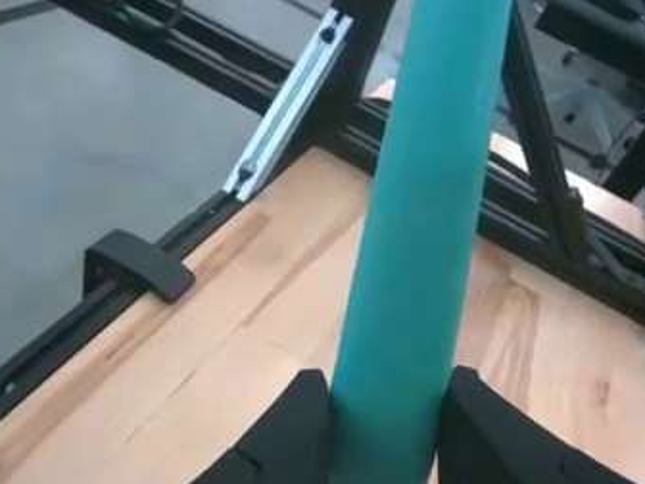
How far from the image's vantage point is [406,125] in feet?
0.334

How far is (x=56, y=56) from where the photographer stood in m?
2.073

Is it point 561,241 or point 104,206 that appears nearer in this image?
point 561,241

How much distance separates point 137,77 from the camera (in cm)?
212.6

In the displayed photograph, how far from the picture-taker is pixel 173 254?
15.03 inches

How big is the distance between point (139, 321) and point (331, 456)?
26.9cm

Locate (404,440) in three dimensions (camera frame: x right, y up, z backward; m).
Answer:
(0.013, -0.031, -0.096)

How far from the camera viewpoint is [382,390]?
0.315ft

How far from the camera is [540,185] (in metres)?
0.462

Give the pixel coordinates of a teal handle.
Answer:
(398, 415)

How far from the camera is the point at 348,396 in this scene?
9.7cm

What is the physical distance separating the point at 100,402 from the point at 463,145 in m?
0.254

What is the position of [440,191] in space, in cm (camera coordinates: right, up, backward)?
(1.8, 0.8, -9.8)

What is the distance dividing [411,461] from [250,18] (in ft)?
9.424

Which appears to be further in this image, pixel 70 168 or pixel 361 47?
pixel 70 168

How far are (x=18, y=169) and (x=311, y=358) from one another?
4.946 ft

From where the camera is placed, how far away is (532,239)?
0.488 meters

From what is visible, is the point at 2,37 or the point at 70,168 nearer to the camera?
the point at 70,168
